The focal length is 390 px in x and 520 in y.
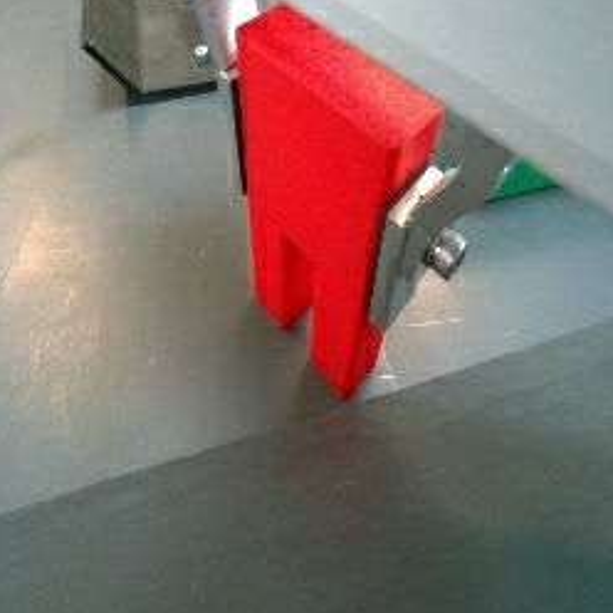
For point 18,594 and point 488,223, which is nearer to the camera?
point 18,594

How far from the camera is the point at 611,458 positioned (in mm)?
97

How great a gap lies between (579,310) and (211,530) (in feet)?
0.661

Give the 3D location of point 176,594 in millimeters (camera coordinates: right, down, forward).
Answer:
(-29, 48, 84)

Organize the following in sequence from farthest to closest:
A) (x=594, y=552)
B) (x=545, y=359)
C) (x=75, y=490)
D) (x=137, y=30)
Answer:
(x=137, y=30), (x=545, y=359), (x=75, y=490), (x=594, y=552)

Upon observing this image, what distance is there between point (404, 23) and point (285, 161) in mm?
65

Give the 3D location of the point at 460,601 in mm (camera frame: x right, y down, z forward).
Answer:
(28, 40, 69)

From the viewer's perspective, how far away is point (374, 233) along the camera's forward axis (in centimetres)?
11.7

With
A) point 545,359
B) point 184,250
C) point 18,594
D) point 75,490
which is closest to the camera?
point 18,594

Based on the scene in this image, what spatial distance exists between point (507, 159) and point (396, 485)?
0.222 feet

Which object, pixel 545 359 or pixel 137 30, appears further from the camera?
pixel 137 30

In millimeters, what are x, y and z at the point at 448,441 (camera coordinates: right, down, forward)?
(44, 32, 121)

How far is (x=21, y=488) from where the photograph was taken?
151mm

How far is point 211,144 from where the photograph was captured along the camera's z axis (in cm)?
25.2

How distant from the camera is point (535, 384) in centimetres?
14.6

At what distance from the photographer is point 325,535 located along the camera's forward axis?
9.3cm

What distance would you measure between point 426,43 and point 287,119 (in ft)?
0.190

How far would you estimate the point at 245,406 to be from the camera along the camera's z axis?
171 mm

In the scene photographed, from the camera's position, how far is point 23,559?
10.6 cm

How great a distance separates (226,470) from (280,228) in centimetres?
7.2

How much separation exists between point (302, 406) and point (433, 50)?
12.6cm

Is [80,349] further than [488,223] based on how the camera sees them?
No

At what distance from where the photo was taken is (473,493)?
96 mm
